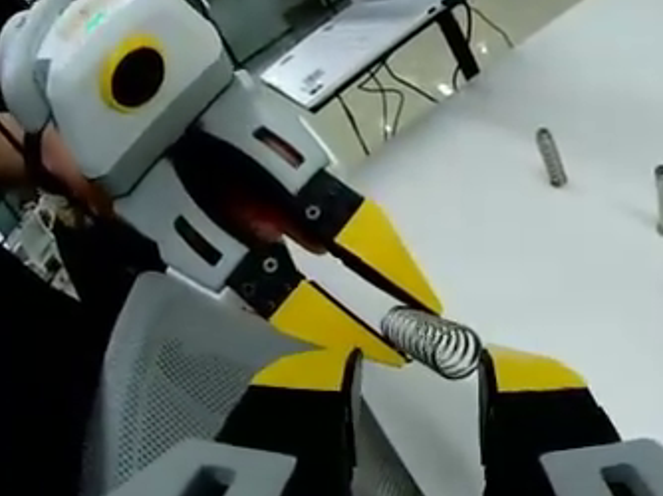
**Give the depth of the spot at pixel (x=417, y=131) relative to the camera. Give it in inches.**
21.8 in, roughly.

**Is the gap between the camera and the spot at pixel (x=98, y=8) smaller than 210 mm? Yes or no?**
yes

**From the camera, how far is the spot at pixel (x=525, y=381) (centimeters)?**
The camera is 8.7 cm from the spot at pixel (x=525, y=381).

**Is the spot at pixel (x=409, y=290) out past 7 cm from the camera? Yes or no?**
yes

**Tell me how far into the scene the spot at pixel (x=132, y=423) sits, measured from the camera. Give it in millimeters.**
Around 211 mm.

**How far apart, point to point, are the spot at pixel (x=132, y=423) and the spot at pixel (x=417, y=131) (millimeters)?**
493 mm

